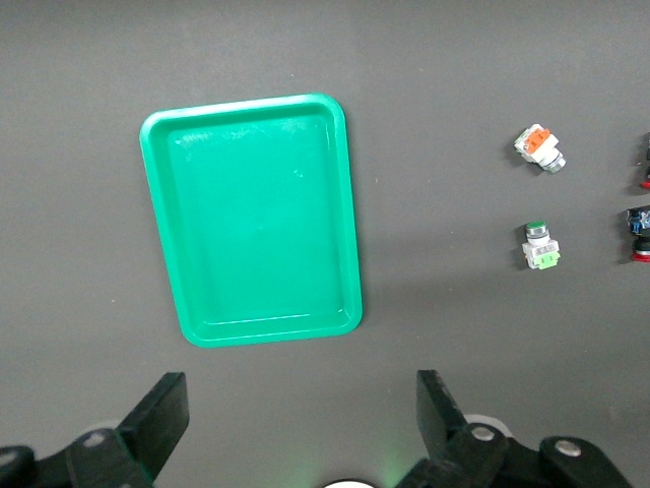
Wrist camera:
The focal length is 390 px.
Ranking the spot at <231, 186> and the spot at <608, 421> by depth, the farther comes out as the spot at <608, 421>.
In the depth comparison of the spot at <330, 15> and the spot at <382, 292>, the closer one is the spot at <330, 15>.
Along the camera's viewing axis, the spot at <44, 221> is 22 inches out.
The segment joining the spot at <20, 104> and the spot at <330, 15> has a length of 17 inches.
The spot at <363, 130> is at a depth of 21 inches.
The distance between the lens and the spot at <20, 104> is 20 inches.
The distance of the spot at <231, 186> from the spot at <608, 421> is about 28 inches.
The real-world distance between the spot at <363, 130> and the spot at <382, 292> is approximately 9 inches.
